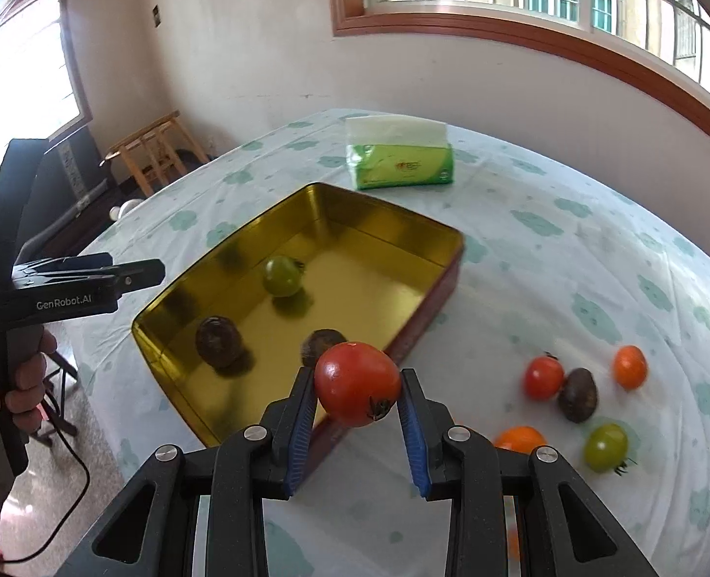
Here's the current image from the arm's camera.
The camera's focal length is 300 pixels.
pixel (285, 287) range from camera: 11 inches
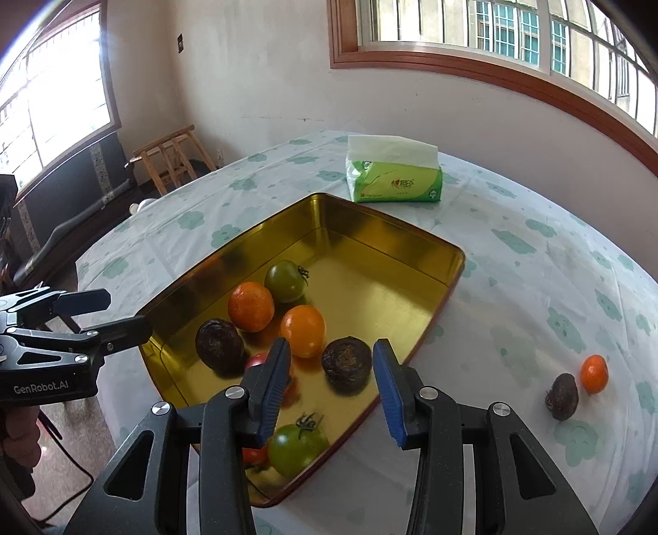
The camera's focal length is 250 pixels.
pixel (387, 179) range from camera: 12 inches
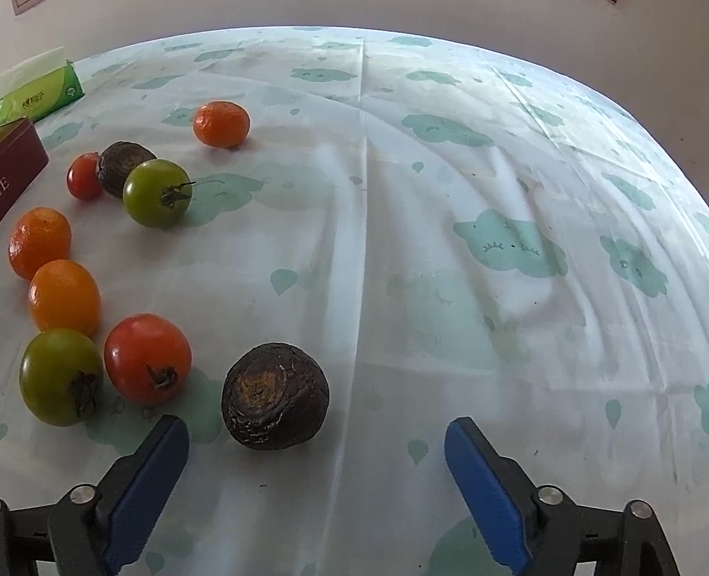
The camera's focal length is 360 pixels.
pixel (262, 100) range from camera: 11 inches
